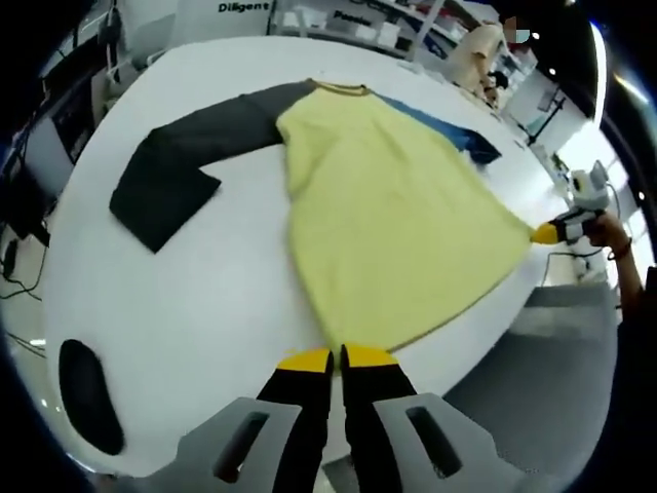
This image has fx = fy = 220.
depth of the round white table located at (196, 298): 13.2cm
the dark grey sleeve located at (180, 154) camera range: 17.9cm
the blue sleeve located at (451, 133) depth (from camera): 39.7cm
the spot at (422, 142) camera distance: 31.9cm
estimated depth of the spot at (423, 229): 21.3cm
